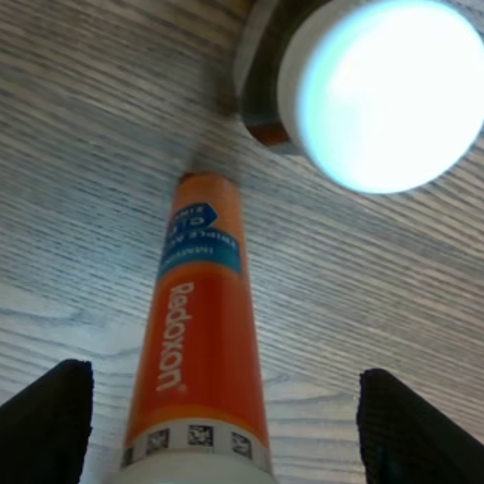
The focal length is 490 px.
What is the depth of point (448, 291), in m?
0.215
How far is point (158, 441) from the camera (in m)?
0.077
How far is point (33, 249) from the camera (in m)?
0.204
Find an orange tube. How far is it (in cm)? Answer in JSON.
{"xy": [197, 400], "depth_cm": 8.3}
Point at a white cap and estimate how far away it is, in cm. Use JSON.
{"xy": [387, 63], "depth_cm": 6.6}
